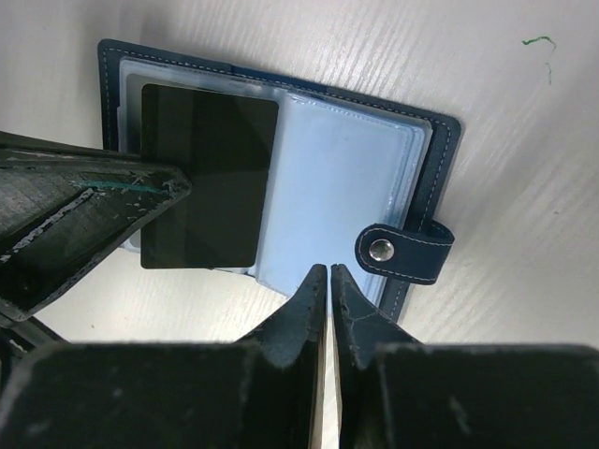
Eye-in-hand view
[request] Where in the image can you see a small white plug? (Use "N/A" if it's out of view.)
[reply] N/A
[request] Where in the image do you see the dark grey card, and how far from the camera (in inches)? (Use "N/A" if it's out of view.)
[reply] (209,178), 7 inches
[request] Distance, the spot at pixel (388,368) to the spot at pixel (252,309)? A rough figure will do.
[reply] 8 inches
